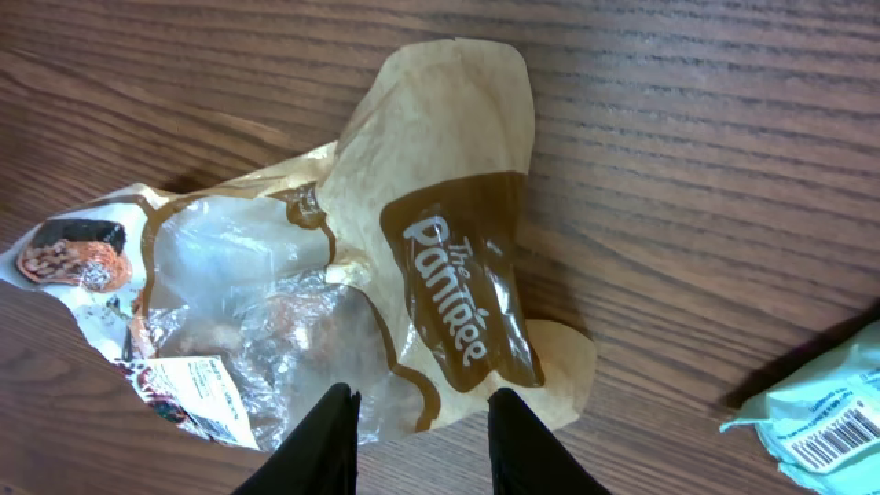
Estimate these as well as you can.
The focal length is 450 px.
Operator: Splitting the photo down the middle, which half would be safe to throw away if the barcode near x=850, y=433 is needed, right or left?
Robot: Left
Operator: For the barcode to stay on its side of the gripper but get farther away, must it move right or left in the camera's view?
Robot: Right
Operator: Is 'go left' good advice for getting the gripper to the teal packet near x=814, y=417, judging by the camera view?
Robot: No
